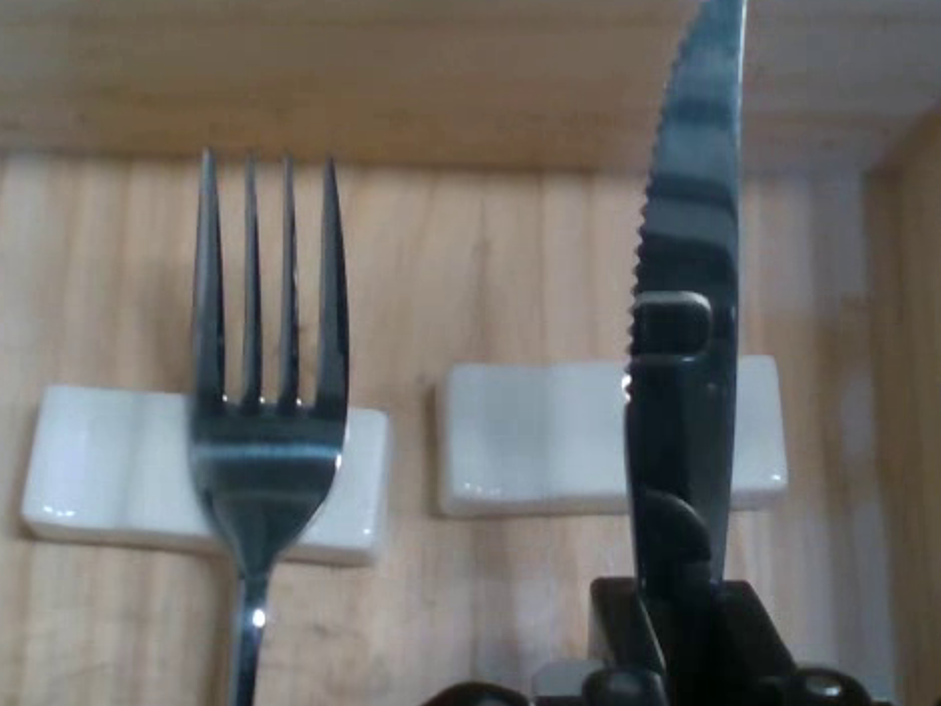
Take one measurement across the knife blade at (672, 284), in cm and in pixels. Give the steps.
True size ~ 1.4 cm
Edges: (634, 283), (736, 287)
Apparent size = sqrt((736 - 634)**2 + (287 - 283)**2) = 102 px
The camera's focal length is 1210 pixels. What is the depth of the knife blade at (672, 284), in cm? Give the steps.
Depth = focal length * true size / apparent size = 1210 * 1.4 / 102 = 16.6 cm
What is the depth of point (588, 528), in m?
0.269
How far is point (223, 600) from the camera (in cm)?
26.2
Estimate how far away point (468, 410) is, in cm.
25.9
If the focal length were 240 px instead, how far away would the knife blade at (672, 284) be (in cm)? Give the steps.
Depth = focal length * true size / apparent size = 240 * 1.4 / 102 = 3.3 cm
